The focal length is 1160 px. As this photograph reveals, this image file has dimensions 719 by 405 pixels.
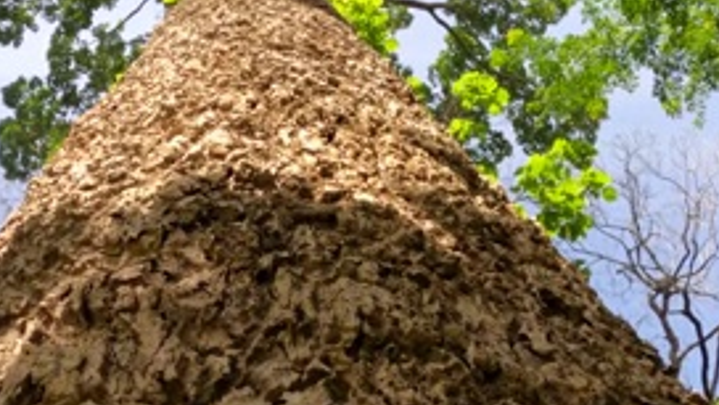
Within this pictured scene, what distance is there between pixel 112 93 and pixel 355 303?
2.47 meters

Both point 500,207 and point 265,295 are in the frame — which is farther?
point 500,207

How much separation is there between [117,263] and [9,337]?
0.26m

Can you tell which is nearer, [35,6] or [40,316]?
[40,316]

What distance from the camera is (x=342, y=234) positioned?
243cm

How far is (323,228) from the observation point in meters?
2.44

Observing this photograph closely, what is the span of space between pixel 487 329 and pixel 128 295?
674 mm

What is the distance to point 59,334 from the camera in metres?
2.09

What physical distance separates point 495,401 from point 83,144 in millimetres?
2174

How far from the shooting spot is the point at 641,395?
2.17 meters

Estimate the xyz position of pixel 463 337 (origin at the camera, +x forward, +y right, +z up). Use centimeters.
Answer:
(210, 19, -25)

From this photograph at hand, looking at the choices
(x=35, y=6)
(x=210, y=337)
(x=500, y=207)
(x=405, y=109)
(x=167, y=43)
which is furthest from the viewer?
(x=35, y=6)

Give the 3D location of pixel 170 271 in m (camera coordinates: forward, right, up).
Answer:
(2.21, -0.36, -0.13)

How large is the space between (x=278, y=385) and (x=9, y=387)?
490 millimetres

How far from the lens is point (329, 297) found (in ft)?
6.85

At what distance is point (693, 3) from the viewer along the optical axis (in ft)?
32.8

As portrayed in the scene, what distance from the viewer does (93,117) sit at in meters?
4.02

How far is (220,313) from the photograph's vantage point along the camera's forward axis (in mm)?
2025

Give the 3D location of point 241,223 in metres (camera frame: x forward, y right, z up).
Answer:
(2.43, -0.24, -0.04)

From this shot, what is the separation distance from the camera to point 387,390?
1823 millimetres

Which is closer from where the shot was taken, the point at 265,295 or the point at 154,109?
the point at 265,295

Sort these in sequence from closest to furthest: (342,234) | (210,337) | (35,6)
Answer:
(210,337), (342,234), (35,6)

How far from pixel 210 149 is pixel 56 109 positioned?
504 inches
